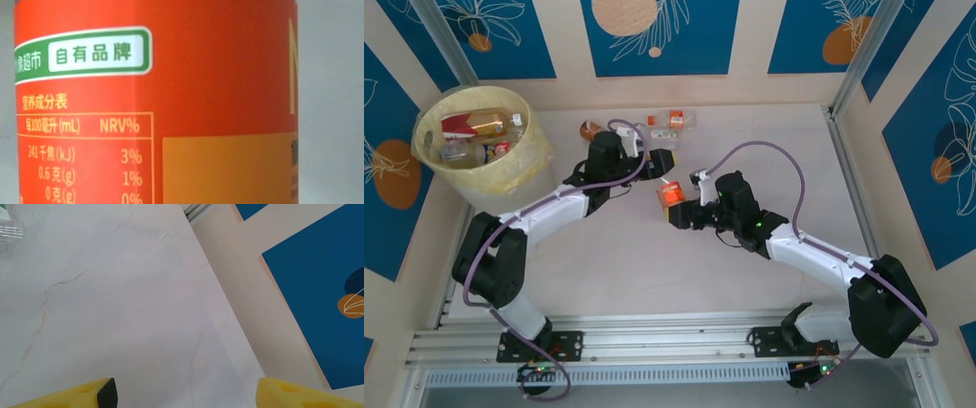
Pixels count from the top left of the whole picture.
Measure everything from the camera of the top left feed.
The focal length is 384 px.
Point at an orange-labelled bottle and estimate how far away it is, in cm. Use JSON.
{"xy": [170, 143], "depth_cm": 5.6}
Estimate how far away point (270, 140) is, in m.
0.062
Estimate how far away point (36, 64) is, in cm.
6.1
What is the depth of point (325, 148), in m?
0.244
